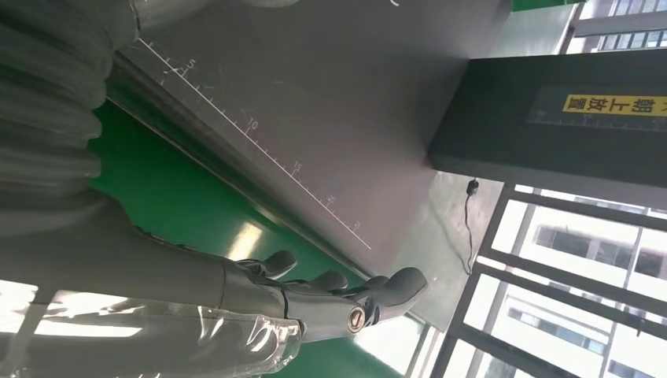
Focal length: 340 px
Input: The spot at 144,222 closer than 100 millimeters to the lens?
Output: nope
